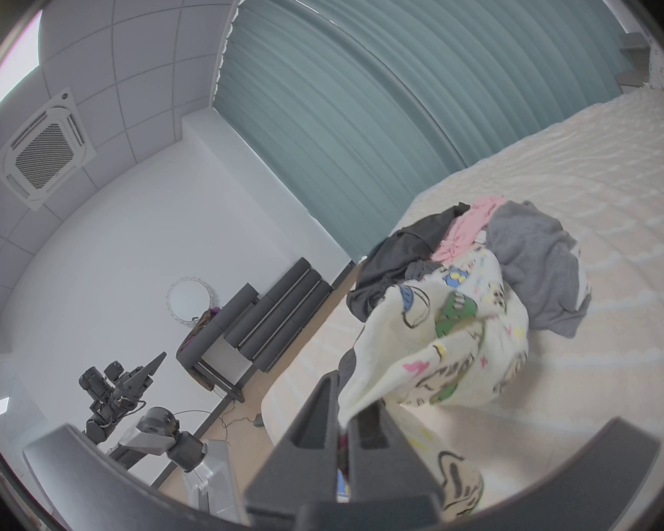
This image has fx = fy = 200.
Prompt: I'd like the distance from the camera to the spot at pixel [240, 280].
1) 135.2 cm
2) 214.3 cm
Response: 2)

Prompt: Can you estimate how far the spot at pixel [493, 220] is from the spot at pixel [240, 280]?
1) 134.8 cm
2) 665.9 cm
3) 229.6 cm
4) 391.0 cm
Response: 3)

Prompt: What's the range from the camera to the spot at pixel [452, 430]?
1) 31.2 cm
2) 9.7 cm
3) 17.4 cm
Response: 3)

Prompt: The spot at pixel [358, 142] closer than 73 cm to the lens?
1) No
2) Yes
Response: 1)

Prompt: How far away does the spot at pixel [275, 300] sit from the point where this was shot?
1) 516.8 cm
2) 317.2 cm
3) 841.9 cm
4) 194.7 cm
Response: 4)

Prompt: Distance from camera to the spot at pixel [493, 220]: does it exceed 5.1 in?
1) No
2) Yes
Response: 2)

